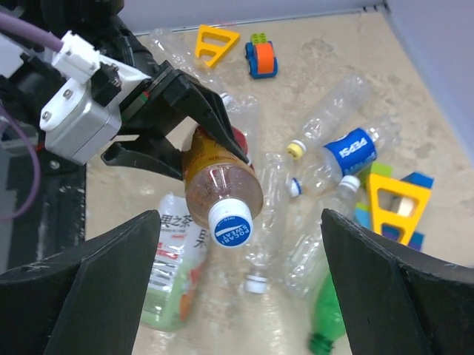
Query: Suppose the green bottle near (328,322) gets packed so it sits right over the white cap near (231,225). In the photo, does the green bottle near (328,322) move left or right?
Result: left
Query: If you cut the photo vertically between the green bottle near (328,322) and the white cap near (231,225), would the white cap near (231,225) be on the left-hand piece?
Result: yes
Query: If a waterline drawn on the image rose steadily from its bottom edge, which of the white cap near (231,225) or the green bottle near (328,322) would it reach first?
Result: the green bottle
